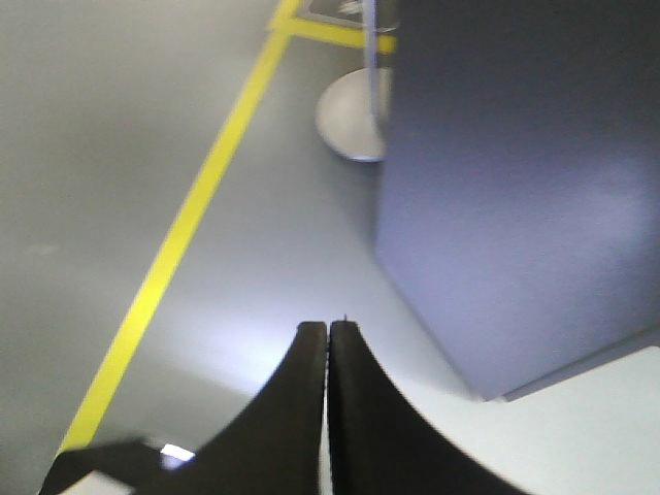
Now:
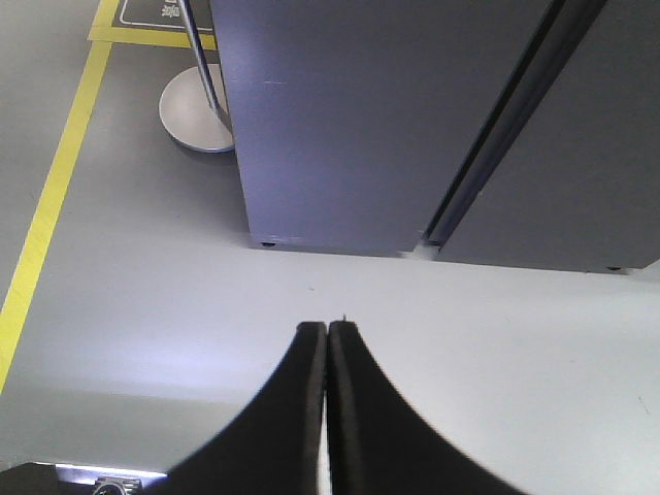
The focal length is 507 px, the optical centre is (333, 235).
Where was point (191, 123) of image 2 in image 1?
[345, 128]
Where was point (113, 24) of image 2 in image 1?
[293, 15]
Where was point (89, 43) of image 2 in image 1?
[266, 33]
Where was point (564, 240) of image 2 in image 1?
out of view
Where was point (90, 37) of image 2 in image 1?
[268, 27]
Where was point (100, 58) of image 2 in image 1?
[274, 49]
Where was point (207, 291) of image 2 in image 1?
[331, 304]
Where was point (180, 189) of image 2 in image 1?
[324, 194]
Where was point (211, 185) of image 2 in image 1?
[355, 195]
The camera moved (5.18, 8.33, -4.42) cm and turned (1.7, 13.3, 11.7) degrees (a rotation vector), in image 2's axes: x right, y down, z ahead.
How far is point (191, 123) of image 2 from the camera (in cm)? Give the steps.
Same point in image 1: (345, 128)
Lens distortion: small
Without the rotation = (345, 128) rotated by (-1.7, -13.3, -11.7) degrees = (206, 153)
Disparity in y = 153 - 123 = 30 px
Pixels from centre = 153 - 235 = -82 px
Depth = (focal length × move down - pixels from centre × move ahead) / disparity = (507 × 8.33 - (-82) × (-4.42)) / 30 = (4223.31 - 362.44) / 30 = 3860.87 / 30 = 128.7 cm
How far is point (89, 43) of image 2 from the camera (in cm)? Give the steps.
Same point in image 1: (266, 33)
Lens distortion: small
Without the rotation = (266, 33) rotated by (-1.7, -13.3, -11.7) degrees = (101, 68)
Disparity in y = 68 - 43 = 25 px
Pixels from centre = 68 - 235 = -167 px
Depth = (focal length × move down - pixels from centre × move ahead) / disparity = (507 × 8.33 - (-167) × (-4.42)) / 25 = (4223.31 - 738.14) / 25 = 3485.17 / 25 = 139.4 cm
